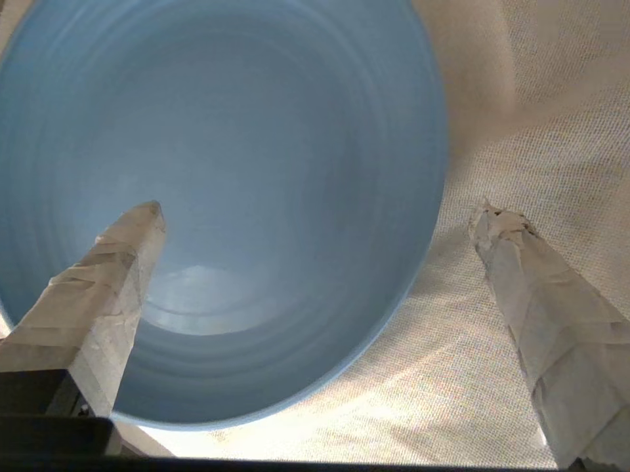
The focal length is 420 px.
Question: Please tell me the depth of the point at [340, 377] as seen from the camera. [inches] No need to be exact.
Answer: about 6 in

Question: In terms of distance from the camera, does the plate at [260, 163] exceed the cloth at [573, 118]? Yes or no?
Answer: yes

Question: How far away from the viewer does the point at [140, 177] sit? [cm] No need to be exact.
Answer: about 17 cm

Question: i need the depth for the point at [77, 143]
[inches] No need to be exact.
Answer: about 7 in

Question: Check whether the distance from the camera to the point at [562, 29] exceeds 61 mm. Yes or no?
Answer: yes

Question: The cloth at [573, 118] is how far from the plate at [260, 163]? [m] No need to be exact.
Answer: about 0.10 m

